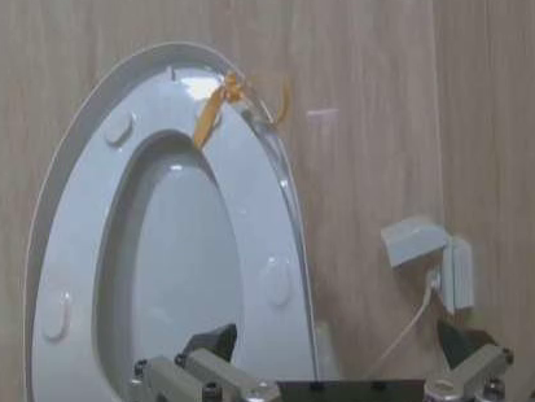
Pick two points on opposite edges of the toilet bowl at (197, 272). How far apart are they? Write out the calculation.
True size: about 38.3 cm
Endpoints: (24, 290), (304, 262)
Size in the image = sqrt((304 - 24)^2 + (290 - 262)^2) = 281 px
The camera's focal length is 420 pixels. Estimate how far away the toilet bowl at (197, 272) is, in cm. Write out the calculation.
Distance = focal length * true size / size in the image = 420 * 38.3 / 281 = 57.2 cm
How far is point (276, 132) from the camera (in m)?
0.602
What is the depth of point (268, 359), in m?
0.536
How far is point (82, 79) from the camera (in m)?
0.863
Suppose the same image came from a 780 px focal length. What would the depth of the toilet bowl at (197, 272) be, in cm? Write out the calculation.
Distance = focal length * true size / size in the image = 780 * 38.3 / 281 = 106.3 cm
